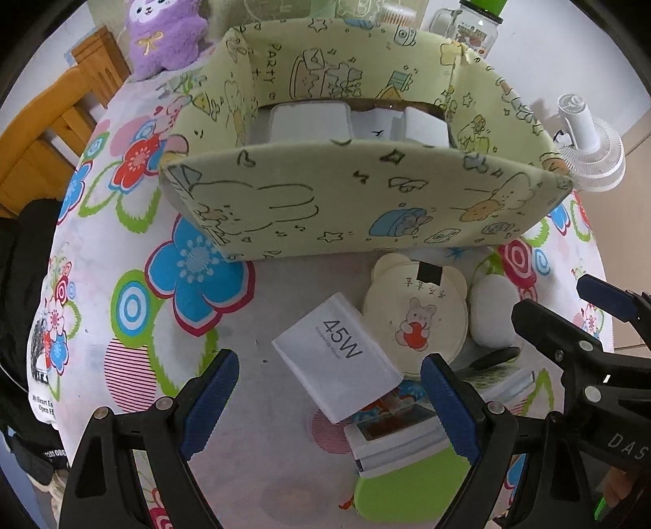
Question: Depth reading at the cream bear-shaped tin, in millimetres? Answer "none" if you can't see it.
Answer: 146 millimetres

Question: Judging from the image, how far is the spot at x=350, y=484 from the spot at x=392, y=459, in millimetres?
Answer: 60 millimetres

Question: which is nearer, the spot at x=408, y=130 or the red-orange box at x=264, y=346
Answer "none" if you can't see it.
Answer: none

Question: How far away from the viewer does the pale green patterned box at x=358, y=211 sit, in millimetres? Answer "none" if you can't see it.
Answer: 100 millimetres

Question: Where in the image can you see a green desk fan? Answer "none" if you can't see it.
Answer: none

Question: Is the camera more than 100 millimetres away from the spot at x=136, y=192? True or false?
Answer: true

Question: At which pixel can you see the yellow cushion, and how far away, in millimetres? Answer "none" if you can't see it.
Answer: none

